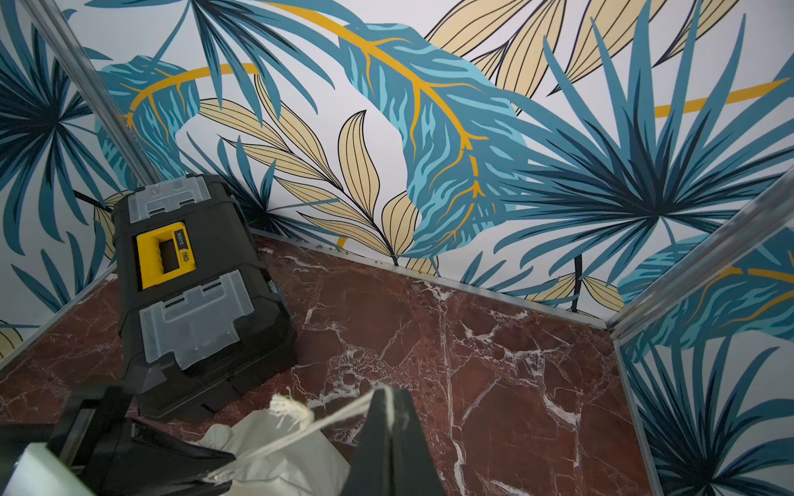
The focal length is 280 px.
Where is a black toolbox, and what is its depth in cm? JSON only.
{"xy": [208, 333], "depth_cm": 37.2}
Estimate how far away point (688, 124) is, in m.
0.383
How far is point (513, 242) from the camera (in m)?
0.589
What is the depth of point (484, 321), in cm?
61.8
